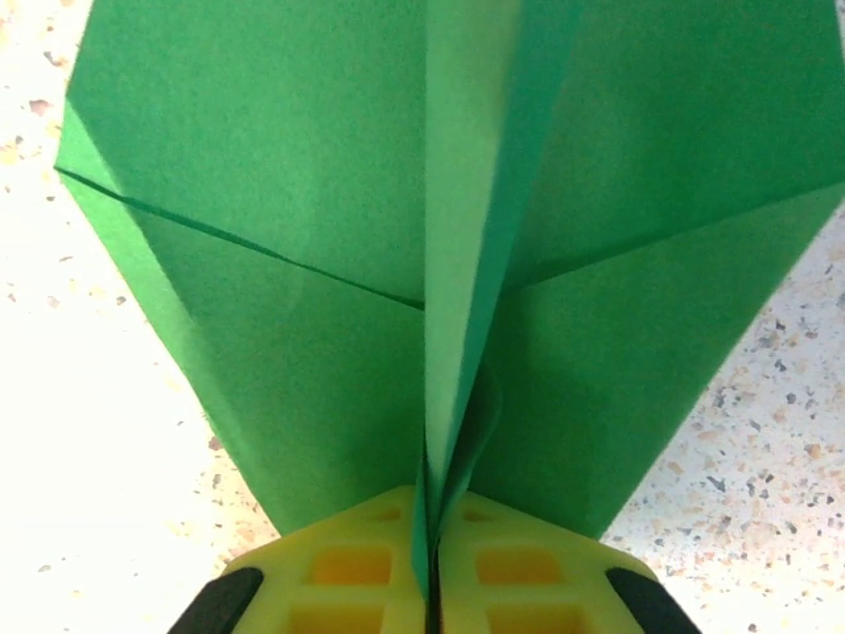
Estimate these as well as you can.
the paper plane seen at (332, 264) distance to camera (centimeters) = 8.1
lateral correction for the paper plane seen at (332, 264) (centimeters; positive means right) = -1.6
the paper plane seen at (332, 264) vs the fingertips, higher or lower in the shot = higher
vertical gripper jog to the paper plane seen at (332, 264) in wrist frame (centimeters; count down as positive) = -4.4
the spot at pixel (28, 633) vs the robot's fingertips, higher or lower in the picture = lower
